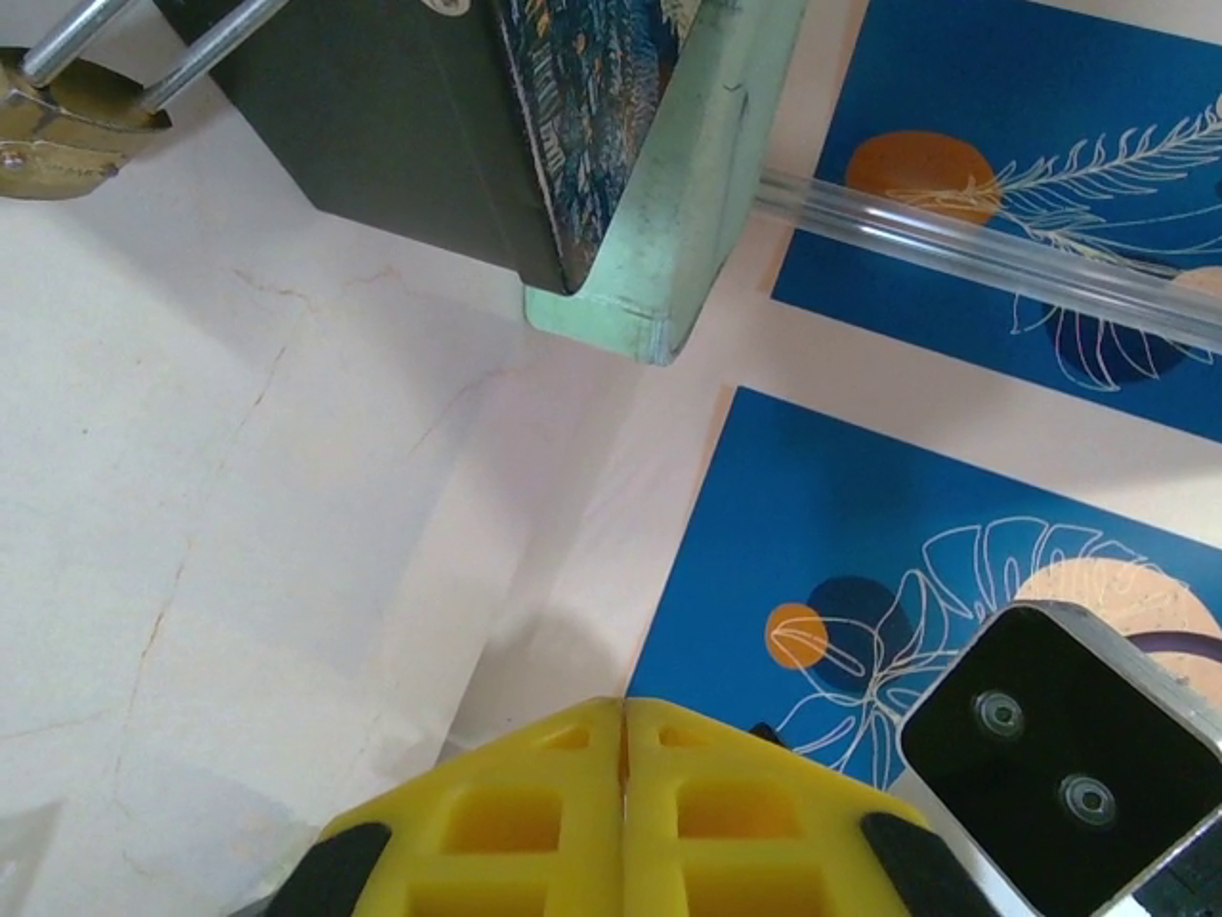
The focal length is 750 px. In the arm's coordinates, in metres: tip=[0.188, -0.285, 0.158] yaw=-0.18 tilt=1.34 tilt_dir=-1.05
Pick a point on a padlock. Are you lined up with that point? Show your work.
Padlock: pixel (79, 119)
Going straight down, the gripper lands: left of the image
Error right in the image ≈ 0.059 m
Error up in the image ≈ -0.001 m
Image right, in the arm's axes = (cos(yaw), sin(yaw)) = (cos(-0.18), sin(-0.18)) = (0.984, -0.179)
Image up, in the arm's axes = (-sin(yaw), cos(yaw)) = (0.179, 0.984)
Move = error right × image right + error up × image up = 0.059 × (0.984, -0.179) + (-0.001) × (0.179, 0.984) = (0.058, -0.012) m
Goal = tip + move = (0.188, -0.285) + (0.058, -0.012) = (0.246, -0.297) m
Length of the move = √(0.058² + (-0.012)²) = 0.059 m
Lined up (within 0.02 m)? 0.059 ≥ 0.02, so no
